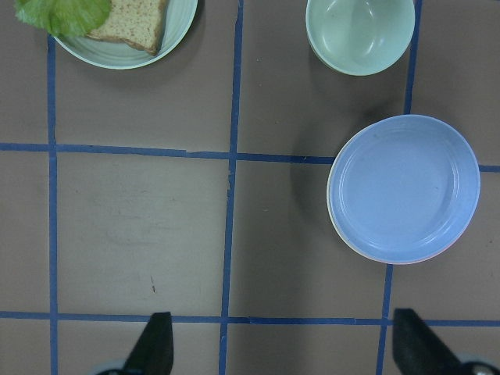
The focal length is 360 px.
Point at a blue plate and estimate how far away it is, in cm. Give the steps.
Pixel: (403, 187)
Edge pixels: (327, 189), (479, 189)
Size in pixels = 479 - 327 = 152 px
Actual size ≈ 20.9 cm
Distance from the camera = focal length * actual size / size in pixels = 360 * 20.9 / 152 = 49.5 cm
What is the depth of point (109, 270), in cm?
51.7
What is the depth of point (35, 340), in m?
0.52
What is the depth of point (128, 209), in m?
0.51
